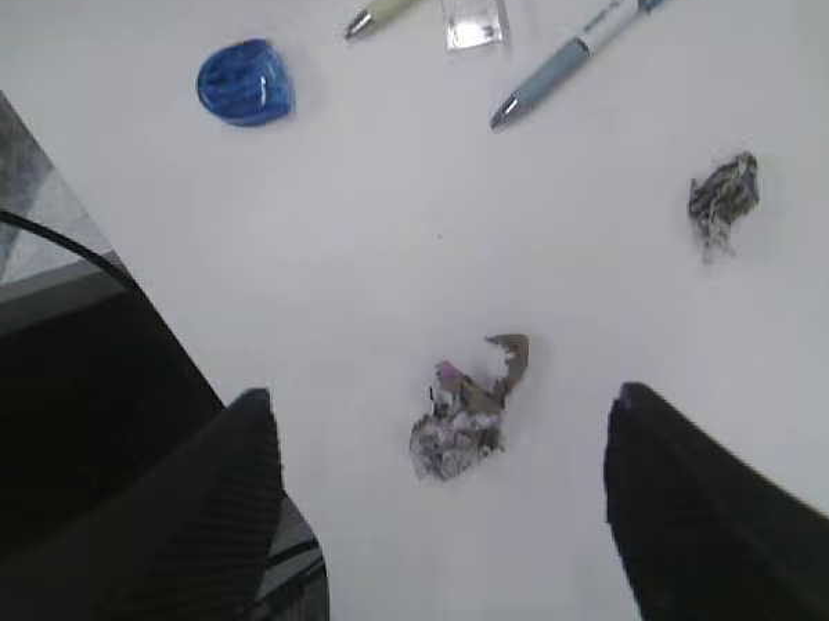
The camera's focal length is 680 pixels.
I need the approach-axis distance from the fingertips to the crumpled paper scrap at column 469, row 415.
I'd say 14.3 cm.

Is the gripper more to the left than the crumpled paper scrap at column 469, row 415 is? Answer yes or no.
yes

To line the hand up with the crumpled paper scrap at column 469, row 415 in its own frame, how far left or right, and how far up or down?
The gripper should go 1.6 cm to the right and 11.0 cm down.

